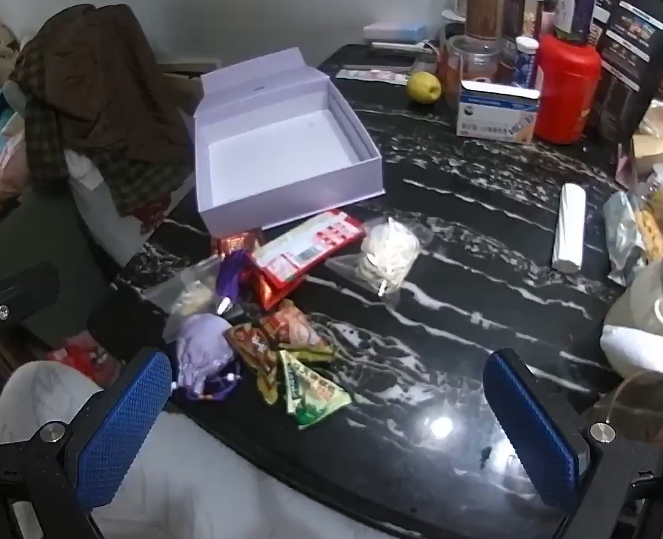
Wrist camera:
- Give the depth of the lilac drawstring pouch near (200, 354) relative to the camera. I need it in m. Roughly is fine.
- About 0.33 m
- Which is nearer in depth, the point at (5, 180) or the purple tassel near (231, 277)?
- The purple tassel near (231, 277)
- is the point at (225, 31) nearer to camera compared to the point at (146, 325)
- Nope
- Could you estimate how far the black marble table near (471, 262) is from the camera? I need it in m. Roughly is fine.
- About 0.39 m
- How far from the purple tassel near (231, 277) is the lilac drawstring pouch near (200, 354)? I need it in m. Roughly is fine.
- About 0.09 m
